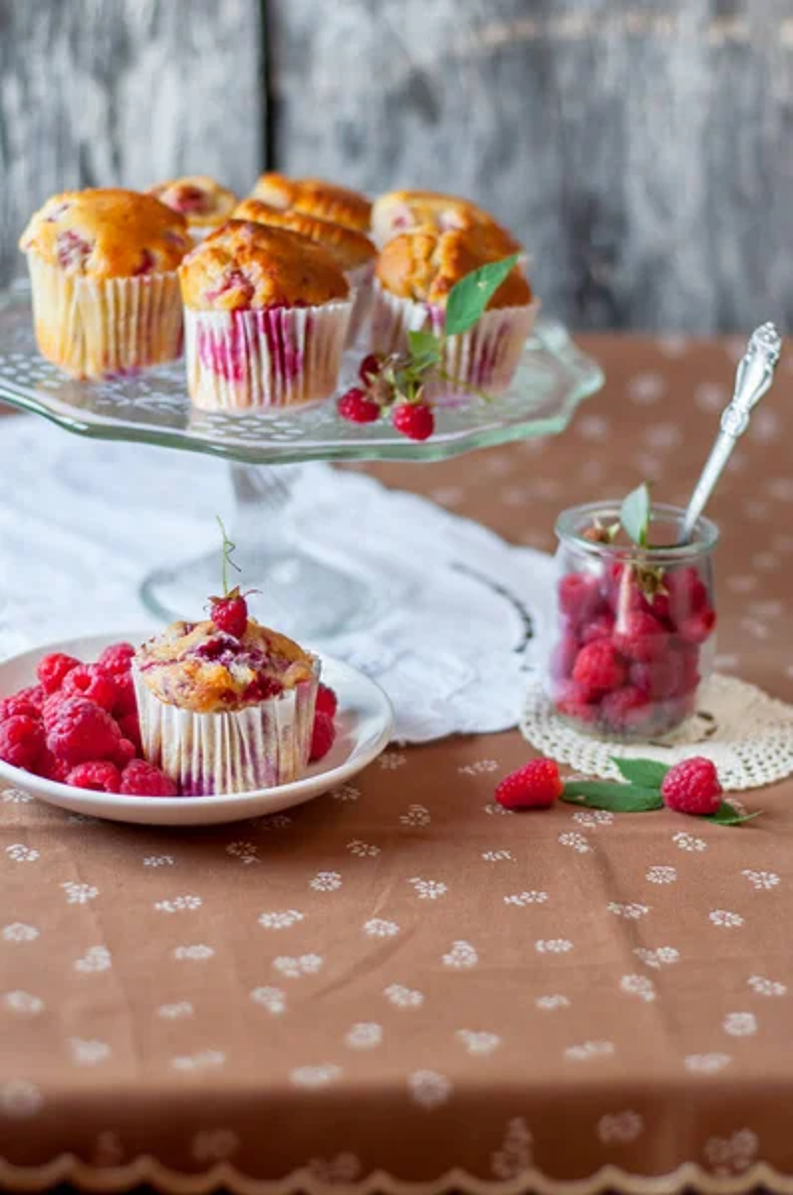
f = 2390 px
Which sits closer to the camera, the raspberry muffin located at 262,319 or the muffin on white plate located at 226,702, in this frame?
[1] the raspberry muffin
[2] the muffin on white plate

2

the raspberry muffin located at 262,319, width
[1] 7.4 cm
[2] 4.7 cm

1

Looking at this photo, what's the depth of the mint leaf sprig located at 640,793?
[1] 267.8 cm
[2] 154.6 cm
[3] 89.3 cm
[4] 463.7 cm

3

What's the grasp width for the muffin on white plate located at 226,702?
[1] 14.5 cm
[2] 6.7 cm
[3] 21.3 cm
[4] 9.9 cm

2

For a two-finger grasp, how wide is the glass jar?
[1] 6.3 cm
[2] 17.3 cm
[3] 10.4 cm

1

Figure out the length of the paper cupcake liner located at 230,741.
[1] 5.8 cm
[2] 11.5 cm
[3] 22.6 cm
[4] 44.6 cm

1

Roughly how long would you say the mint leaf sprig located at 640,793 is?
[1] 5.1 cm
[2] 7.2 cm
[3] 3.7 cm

2

